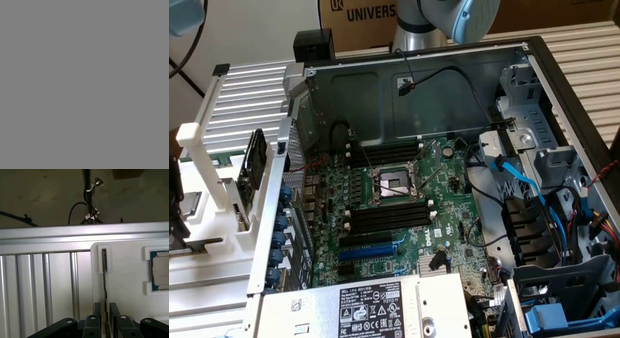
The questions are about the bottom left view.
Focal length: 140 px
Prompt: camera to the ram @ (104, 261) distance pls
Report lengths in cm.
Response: 16.7 cm

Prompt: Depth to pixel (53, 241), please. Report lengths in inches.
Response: 7.9 in

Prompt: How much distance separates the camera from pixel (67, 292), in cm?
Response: 20.0 cm

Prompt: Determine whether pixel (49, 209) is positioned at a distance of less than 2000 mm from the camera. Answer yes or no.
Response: Yes

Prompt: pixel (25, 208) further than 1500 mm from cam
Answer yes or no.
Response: No

